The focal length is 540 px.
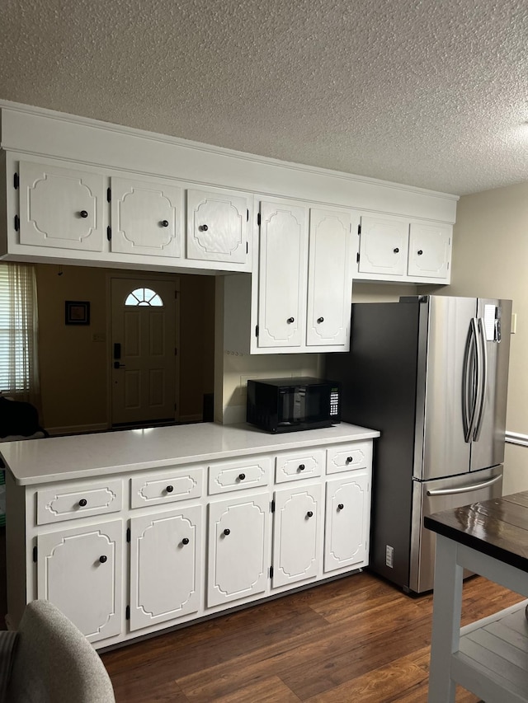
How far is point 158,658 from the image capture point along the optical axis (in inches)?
97.8

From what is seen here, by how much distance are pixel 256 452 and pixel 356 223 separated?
5.28ft

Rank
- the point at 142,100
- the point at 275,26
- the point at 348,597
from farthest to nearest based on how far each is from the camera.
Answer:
the point at 348,597, the point at 142,100, the point at 275,26

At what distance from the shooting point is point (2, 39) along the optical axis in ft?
5.76

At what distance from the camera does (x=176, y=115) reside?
2412mm

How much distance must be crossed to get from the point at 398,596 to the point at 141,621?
147 centimetres

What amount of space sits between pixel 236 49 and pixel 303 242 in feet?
4.92

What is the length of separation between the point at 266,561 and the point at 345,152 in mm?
2246

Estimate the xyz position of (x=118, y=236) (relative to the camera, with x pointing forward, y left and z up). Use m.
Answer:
(2.61, 0.70, 0.56)

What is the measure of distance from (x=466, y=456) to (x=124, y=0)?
9.31ft

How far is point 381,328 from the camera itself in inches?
129

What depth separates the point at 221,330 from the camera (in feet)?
11.0

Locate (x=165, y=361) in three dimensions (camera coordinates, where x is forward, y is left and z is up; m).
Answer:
(7.04, 1.28, -0.13)

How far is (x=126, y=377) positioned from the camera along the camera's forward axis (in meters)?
6.80

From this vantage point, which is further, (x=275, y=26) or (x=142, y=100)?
(x=142, y=100)

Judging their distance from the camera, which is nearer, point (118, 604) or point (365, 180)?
point (118, 604)

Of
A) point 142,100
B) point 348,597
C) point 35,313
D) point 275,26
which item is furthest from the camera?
point 35,313

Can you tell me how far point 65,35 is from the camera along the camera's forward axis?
1731 mm

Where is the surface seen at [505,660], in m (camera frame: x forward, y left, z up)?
(1.96, -0.87, -1.12)

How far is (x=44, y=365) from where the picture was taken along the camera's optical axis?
20.8 ft

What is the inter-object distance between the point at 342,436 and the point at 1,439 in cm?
388

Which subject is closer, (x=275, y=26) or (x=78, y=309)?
(x=275, y=26)

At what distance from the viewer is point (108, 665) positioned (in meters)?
2.43
